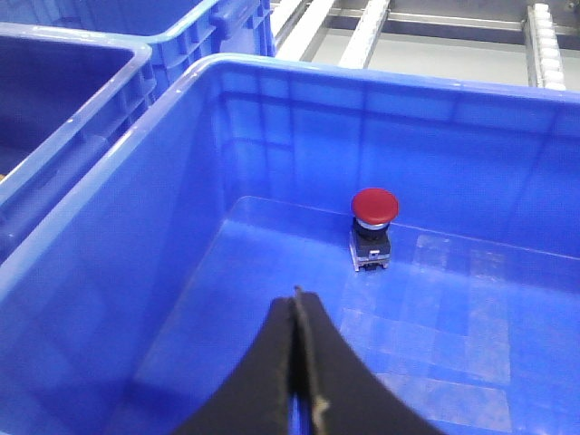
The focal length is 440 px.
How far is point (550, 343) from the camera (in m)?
0.338
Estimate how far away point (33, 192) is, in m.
0.269
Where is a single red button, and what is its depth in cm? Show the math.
Position in the image: (375, 207)
Edge pixels: (352, 206), (399, 206)
Apparent span = 399 - 352 = 47 px
Physical span ≈ 3.7 cm
Distance = focal length · physical span / apparent span = 440 · 3.7 / 47 = 34.6 cm
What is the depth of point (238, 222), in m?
0.440
